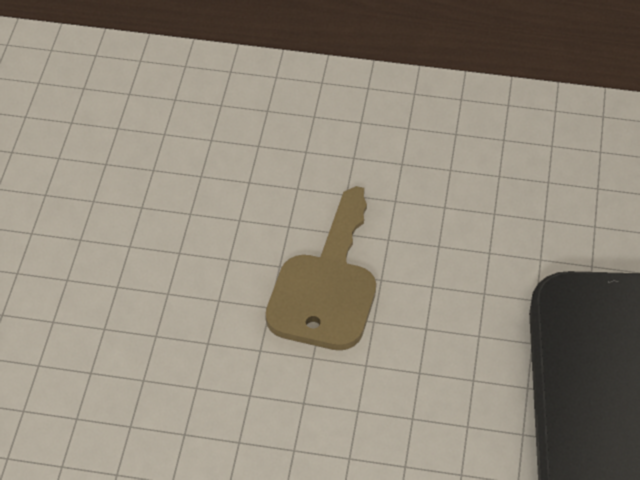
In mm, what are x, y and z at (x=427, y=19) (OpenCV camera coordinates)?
(122, -250, 1745)

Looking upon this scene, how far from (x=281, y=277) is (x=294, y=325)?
0.02 m

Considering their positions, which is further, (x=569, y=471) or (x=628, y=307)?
(x=628, y=307)

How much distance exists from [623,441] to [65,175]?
0.574 feet

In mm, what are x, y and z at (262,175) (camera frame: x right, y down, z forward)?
(-17, -19, 443)

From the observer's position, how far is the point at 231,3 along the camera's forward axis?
5.780 feet

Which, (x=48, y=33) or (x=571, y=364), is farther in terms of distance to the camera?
(x=48, y=33)

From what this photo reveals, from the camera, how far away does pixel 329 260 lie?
0.42 m

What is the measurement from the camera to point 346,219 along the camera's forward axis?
0.43m

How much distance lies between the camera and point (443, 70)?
46.8cm

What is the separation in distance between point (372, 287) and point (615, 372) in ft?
0.23

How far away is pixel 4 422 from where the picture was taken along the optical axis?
0.39 metres

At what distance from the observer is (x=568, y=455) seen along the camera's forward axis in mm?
376

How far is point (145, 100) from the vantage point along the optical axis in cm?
46.1

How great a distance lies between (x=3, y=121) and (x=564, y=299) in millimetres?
173

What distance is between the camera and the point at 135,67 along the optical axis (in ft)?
1.54

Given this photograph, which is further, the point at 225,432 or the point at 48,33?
the point at 48,33

